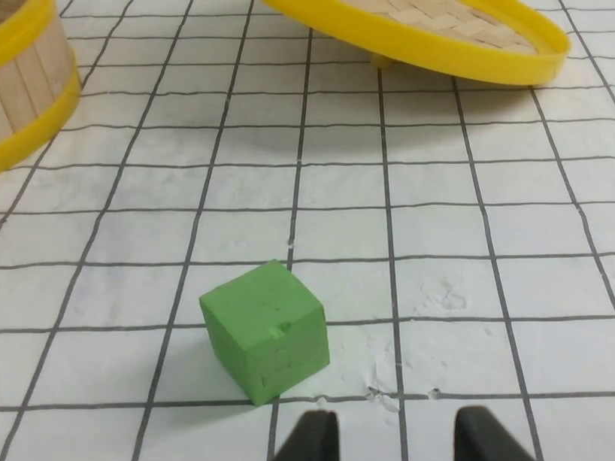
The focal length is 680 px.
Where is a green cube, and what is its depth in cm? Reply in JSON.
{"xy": [264, 313], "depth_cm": 25.1}
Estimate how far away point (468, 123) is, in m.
0.42
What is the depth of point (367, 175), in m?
0.38
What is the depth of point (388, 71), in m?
0.47
